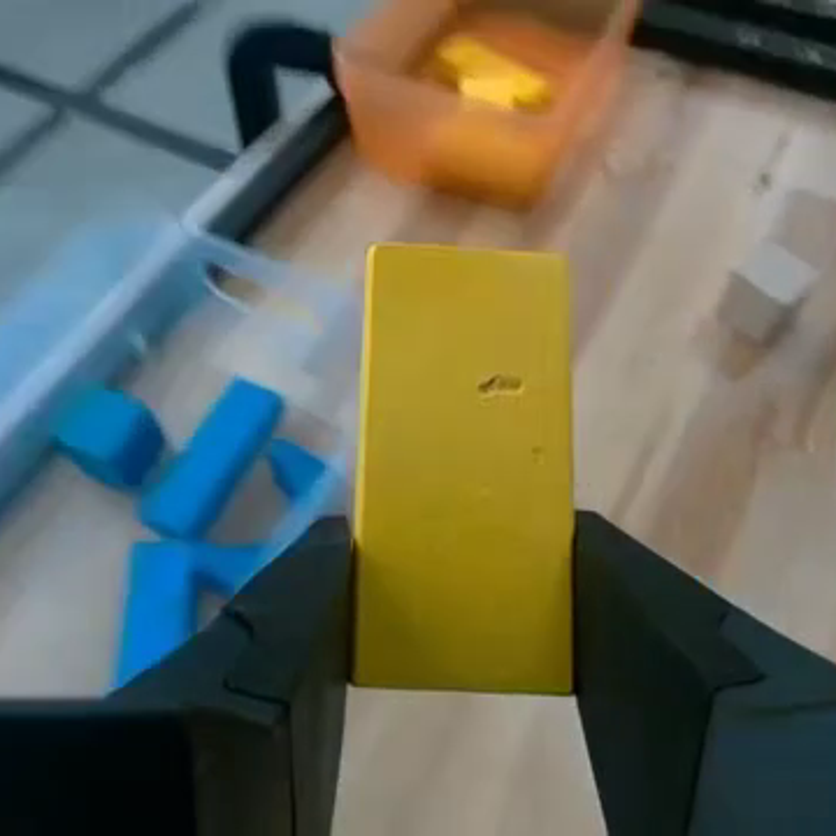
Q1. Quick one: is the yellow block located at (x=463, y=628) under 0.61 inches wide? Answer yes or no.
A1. no

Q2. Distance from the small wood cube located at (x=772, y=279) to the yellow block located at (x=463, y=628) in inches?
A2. 12.5 inches

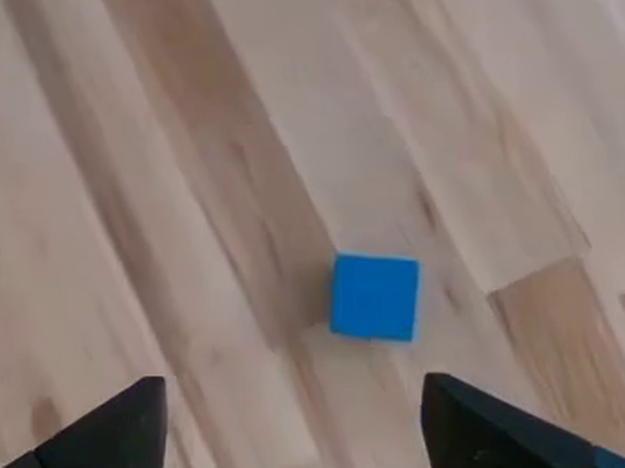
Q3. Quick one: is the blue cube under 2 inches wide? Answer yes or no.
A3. yes

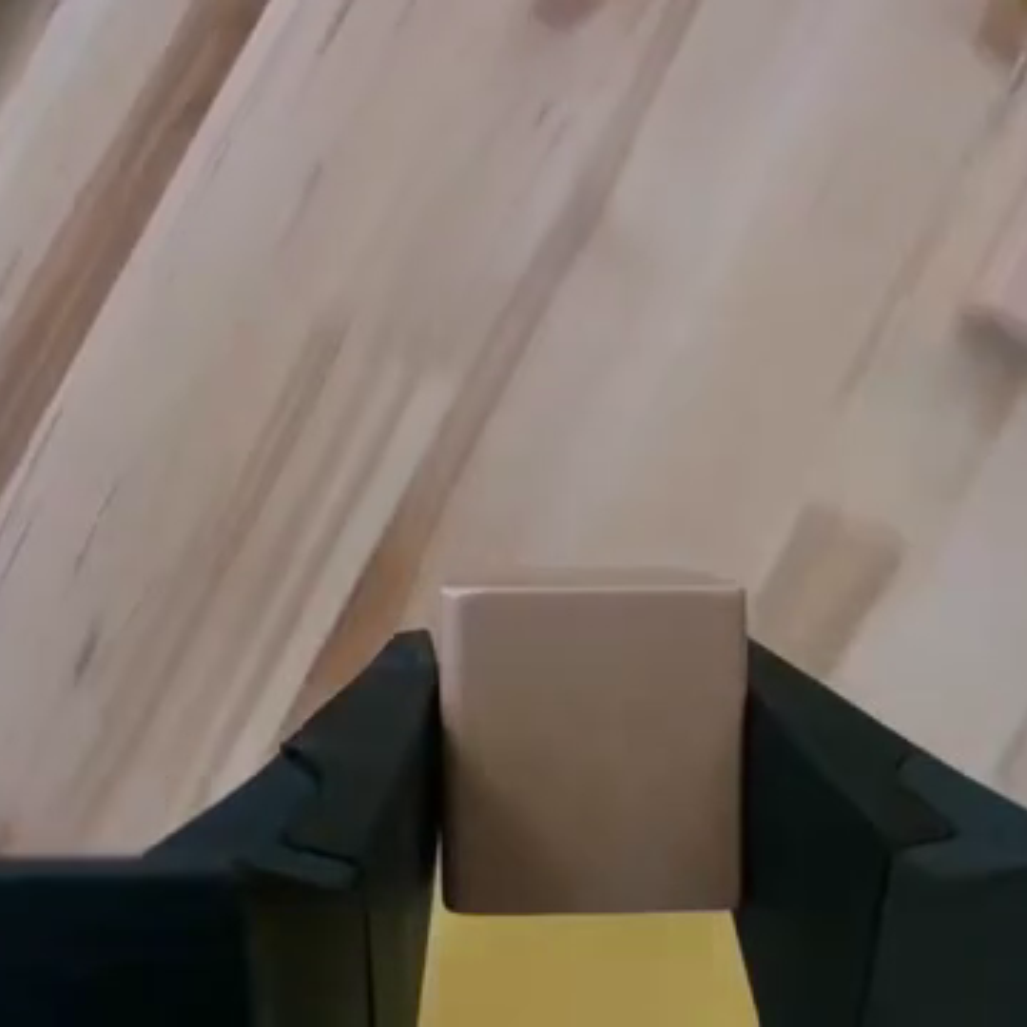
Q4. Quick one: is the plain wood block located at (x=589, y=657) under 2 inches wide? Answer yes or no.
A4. yes

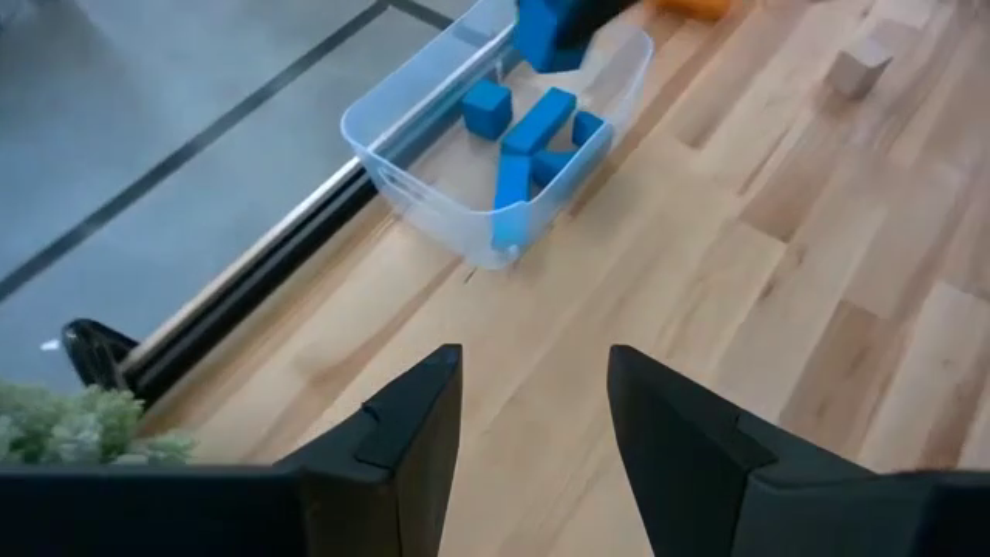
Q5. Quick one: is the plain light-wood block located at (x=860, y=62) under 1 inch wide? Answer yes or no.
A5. no

